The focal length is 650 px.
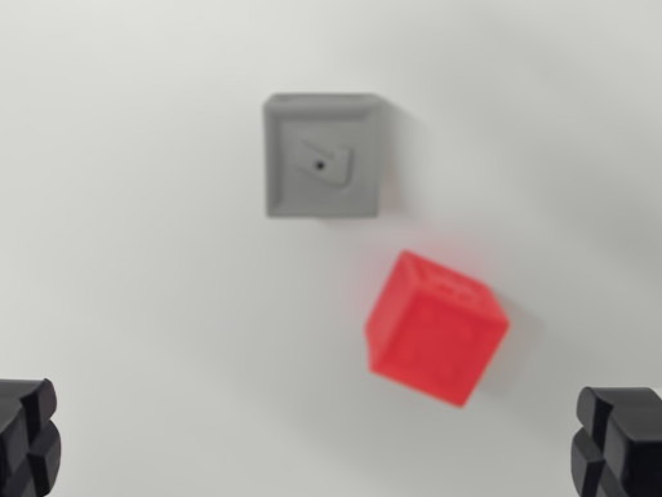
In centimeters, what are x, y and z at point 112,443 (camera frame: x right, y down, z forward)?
(-13.5, 12.1, 41.1)

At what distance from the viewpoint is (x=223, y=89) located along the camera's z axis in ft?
1.14

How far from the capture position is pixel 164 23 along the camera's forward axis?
33.6 centimetres

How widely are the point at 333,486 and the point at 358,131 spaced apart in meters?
0.24

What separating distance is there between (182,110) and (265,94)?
45mm

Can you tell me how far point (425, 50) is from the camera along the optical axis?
0.34m

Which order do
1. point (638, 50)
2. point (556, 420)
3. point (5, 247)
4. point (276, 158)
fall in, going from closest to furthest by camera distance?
1. point (276, 158)
2. point (638, 50)
3. point (5, 247)
4. point (556, 420)

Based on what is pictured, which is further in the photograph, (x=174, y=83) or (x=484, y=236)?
(x=484, y=236)

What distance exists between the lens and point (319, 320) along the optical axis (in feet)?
1.27

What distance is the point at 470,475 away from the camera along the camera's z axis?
420 millimetres

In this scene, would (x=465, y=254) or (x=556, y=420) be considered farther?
(x=556, y=420)

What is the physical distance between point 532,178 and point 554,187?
1.4cm

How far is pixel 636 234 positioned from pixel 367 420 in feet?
0.63

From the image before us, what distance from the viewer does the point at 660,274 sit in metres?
0.38

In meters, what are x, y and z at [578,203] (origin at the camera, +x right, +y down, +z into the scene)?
(0.139, -0.025, 0.367)

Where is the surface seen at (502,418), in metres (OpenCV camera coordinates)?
(0.106, 0.105, 0.408)

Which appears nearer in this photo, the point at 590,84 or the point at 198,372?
the point at 590,84

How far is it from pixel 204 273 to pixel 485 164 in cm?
17.1

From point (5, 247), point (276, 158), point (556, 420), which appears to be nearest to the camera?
point (276, 158)

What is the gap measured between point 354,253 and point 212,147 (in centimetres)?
9.9

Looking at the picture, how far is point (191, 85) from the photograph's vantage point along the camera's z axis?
346 millimetres

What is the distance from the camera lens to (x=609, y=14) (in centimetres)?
33.8

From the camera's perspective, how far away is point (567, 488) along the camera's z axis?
0.42m
